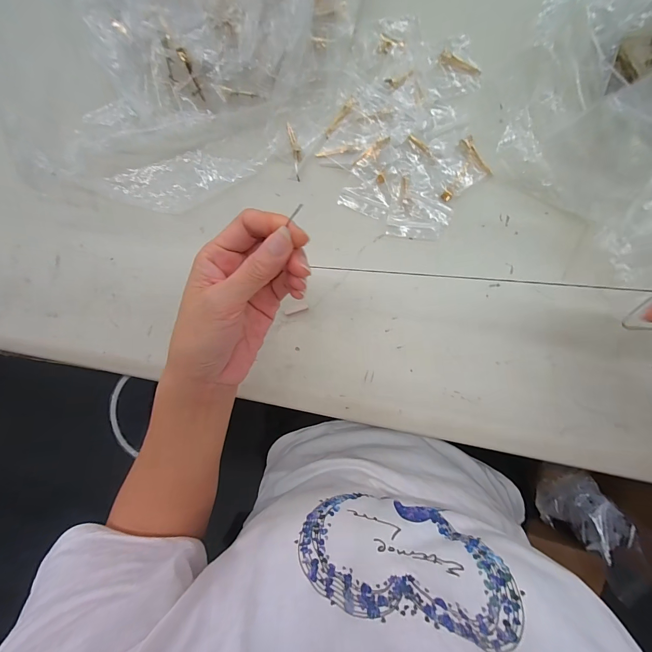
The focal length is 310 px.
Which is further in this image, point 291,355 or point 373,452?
point 373,452

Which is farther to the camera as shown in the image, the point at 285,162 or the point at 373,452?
the point at 373,452

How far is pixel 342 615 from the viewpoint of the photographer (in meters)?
0.177

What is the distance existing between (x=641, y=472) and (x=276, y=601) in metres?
0.318

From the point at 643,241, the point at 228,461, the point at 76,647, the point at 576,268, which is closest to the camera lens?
the point at 76,647

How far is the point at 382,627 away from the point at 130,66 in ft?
1.636

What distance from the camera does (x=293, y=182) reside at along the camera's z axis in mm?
317

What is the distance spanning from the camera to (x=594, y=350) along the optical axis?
0.912 feet

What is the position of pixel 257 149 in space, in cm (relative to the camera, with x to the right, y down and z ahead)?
(-7.0, -18.1, 31.7)

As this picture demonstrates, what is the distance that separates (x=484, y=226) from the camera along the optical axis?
0.296 m

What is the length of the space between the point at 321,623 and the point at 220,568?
9.1 centimetres

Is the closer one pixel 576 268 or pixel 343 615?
pixel 343 615

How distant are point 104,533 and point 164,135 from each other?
0.377 m

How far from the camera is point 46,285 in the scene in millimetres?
335

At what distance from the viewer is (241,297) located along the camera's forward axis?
0.193 m

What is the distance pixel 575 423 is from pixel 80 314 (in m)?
0.495

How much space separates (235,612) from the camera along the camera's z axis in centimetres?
17.6

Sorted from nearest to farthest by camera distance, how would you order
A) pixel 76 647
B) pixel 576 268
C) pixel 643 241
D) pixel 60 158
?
1. pixel 76 647
2. pixel 643 241
3. pixel 576 268
4. pixel 60 158

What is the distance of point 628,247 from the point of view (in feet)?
0.793

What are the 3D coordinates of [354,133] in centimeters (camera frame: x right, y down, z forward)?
(2.7, -18.7, 30.1)

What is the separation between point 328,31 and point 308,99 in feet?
0.207

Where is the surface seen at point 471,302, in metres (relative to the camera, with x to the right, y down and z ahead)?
(0.138, -0.022, 0.293)

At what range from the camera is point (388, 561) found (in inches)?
8.51
